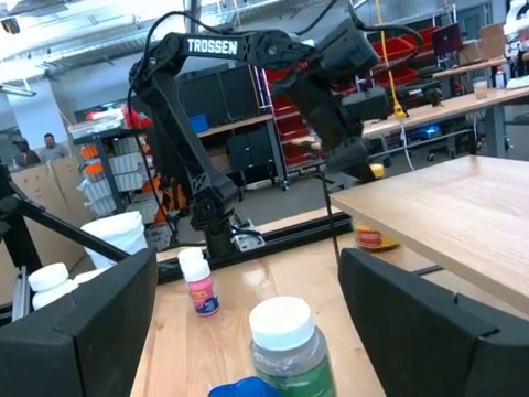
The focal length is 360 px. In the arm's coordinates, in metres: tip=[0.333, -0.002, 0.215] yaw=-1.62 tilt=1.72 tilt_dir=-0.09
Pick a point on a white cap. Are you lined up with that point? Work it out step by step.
White cap: at (281, 320)
Where the gripper would land if lowered vertically: below the image
Gap right in the image ≈ 0.012 m
Gap up in the image ≈ 0.149 m
Image right, in the arm's axes = (cos(yaw), sin(yaw)) = (cos(-1.62), sin(-1.62)) = (-0.049, -0.999)
Image up, in the arm's axes = (-sin(yaw), cos(yaw)) = (0.999, -0.049)
Move = gap right × image right + gap up × image up = 0.012 × (-0.049, -0.999) + 0.149 × (0.999, -0.049) = (0.148, -0.019) m
New position = tip + move = (0.333, -0.002) + (0.148, -0.019) = (0.481, -0.021) m
Length of the move = √(0.148² + (-0.019)²) = 0.149 m
Lined up (within 0.02 m)? 0.149 ≥ 0.02, so no
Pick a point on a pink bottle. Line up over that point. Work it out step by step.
Pink bottle: at (193, 264)
Where the gripper would land if lowered vertically: below the image
Gap right in the image ≈ -0.082 m
Gap up in the image ≈ 0.395 m
Image right, in the arm's axes = (cos(yaw), sin(yaw)) = (cos(-1.62), sin(-1.62)) = (-0.049, -0.999)
Image up, in the arm's axes = (-sin(yaw), cos(yaw)) = (0.999, -0.049)
Move = gap right × image right + gap up × image up = -0.082 × (-0.049, -0.999) + 0.395 × (0.999, -0.049) = (0.399, 0.063) m
New position = tip + move = (0.333, -0.002) + (0.399, 0.063) = (0.732, 0.061) m
Length of the move = √(0.399² + 0.063²) = 0.404 m
Lined up already (within 0.02 m)? 0.404 ≥ 0.02, so no
